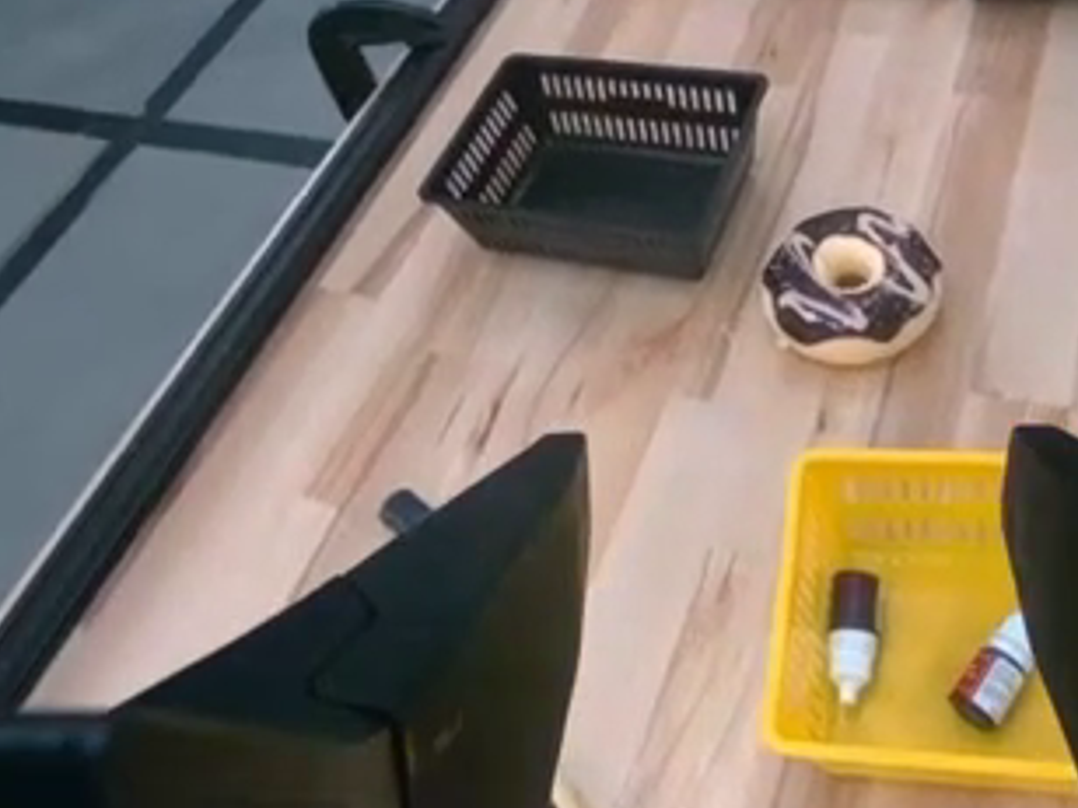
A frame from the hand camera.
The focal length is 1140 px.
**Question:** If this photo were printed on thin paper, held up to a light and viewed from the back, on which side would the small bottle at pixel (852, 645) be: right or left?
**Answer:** left

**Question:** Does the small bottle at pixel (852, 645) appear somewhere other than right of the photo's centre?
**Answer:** no

